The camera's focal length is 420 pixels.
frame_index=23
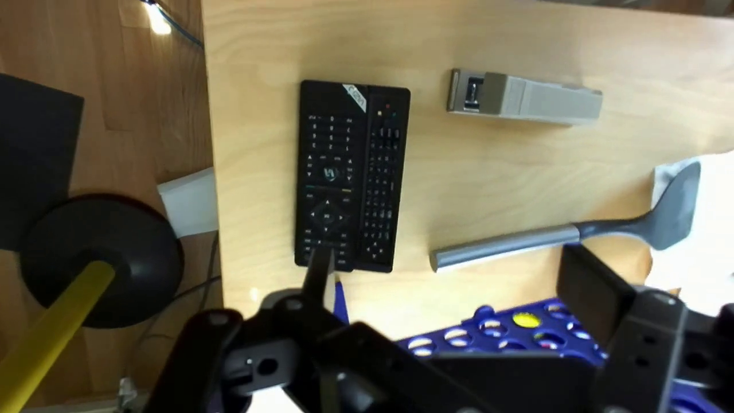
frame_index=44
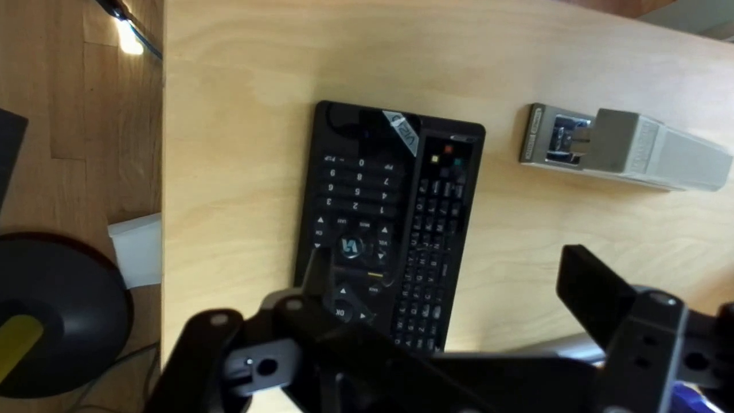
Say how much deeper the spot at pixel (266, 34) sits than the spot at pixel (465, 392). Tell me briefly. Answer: 12.7 centimetres behind.
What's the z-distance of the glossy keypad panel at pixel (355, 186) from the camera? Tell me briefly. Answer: Approximately 21.4 centimetres.
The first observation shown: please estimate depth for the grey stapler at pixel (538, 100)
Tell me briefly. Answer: That's 34.0 centimetres.
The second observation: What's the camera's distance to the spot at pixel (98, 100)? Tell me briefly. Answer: Depth: 82.2 centimetres.
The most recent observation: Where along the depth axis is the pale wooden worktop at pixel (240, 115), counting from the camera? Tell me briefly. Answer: It's roughly 20.9 centimetres from the lens.
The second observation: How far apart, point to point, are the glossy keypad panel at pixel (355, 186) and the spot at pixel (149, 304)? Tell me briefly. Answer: It's about 89.6 centimetres.
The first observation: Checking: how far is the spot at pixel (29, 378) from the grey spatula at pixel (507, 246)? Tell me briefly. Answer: They're about 74.2 centimetres apart.
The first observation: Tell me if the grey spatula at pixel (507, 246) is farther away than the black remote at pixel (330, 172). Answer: Yes
